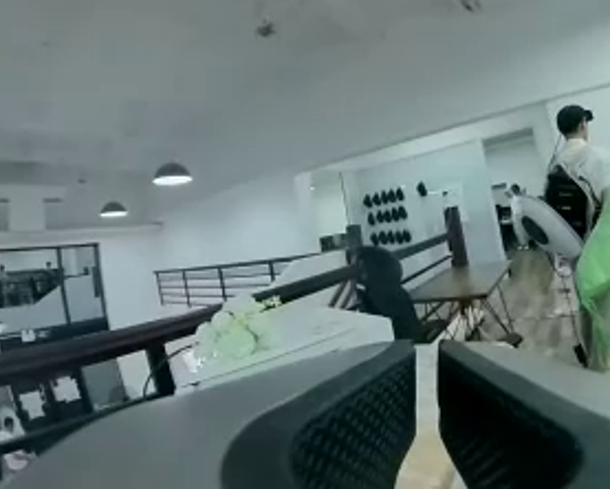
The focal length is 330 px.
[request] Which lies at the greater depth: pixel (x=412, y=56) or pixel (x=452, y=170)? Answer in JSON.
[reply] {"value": "pixel (x=452, y=170)"}
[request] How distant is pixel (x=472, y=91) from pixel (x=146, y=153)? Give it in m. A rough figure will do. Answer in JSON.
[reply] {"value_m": 5.4}
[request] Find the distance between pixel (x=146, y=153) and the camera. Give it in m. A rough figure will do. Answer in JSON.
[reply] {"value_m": 5.9}
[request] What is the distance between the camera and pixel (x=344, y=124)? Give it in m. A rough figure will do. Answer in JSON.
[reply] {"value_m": 4.0}
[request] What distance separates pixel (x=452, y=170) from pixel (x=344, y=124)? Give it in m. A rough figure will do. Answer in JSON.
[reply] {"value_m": 2.2}
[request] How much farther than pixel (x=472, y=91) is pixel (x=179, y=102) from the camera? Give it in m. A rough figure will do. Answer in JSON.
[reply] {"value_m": 1.9}
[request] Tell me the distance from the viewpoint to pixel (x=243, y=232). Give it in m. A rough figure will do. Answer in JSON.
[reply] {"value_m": 6.0}
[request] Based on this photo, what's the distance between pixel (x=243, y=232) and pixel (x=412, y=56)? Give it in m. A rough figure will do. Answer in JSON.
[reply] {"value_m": 4.0}
